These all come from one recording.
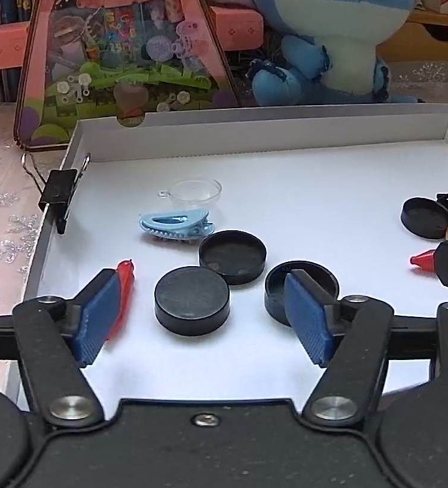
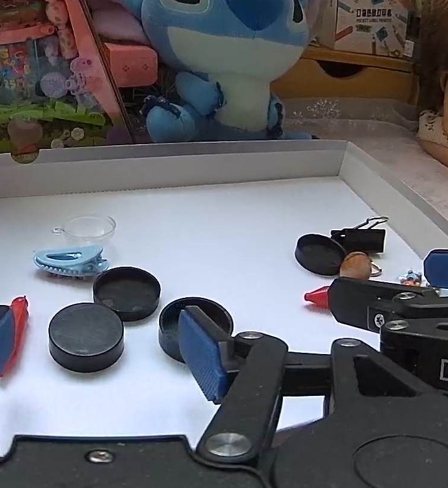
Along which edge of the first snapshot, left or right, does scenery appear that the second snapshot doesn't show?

Left.

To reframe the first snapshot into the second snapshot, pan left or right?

Right.

